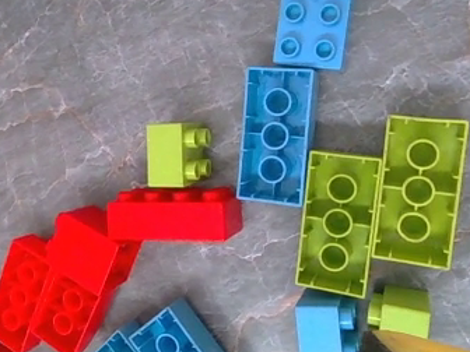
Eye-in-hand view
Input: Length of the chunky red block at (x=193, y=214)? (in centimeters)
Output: 6.9 centimetres
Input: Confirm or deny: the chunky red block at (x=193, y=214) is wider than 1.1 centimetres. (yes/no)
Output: yes
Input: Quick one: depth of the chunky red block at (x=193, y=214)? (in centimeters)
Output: 26.7 centimetres
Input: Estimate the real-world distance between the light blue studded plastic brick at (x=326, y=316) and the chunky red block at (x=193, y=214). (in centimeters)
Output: 7.6 centimetres
